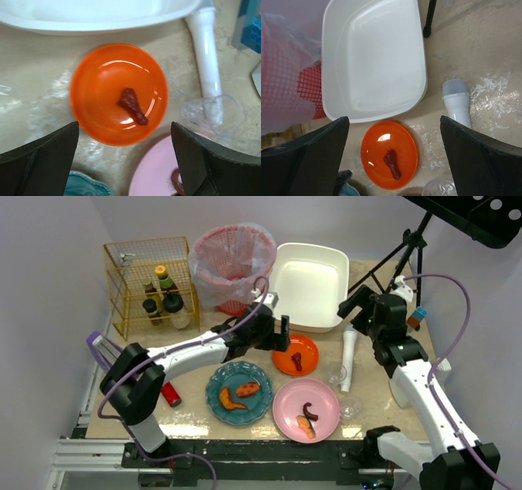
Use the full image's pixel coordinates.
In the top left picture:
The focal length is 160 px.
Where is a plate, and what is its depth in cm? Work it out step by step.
Pixel: (118, 94)
Edge pixels: (119, 43), (119, 145)
Apparent size = 145 - 43 = 102 px
True size: about 14.9 cm
Distance = focal length * true size / apparent size = 160 * 14.9 / 102 = 23.4 cm
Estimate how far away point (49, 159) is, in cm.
9.4
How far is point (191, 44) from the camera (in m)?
0.301
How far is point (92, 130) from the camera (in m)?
0.222
